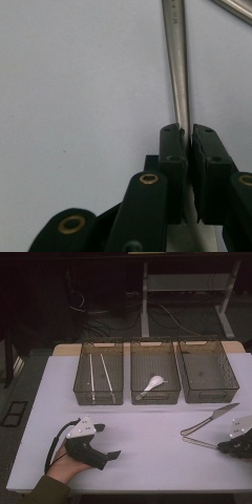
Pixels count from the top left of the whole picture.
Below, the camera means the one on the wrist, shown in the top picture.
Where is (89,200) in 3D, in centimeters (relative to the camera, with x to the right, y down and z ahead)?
(-1.6, 3.5, 10.9)

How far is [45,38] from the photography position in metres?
0.14

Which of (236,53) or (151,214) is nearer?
(151,214)

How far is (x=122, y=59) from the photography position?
12.5 cm

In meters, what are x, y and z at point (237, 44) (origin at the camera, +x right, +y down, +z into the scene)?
(0.061, -0.045, 0.117)

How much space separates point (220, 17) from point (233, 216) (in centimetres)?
11.0

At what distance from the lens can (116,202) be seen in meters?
0.11

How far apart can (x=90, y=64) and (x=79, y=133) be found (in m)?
0.04

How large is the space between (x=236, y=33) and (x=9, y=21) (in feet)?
0.43

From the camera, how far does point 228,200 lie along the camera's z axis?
68 millimetres

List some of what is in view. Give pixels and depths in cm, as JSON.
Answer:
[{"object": "utensil", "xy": [178, 68], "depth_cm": 11.8}]

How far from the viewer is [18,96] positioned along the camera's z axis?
0.13m

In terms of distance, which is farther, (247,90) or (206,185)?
(247,90)

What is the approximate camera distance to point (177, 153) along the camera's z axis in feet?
0.24

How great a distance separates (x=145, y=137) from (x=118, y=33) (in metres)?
0.06

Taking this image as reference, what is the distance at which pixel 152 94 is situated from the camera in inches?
4.62

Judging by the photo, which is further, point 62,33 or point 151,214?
point 62,33

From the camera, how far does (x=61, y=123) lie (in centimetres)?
12.1
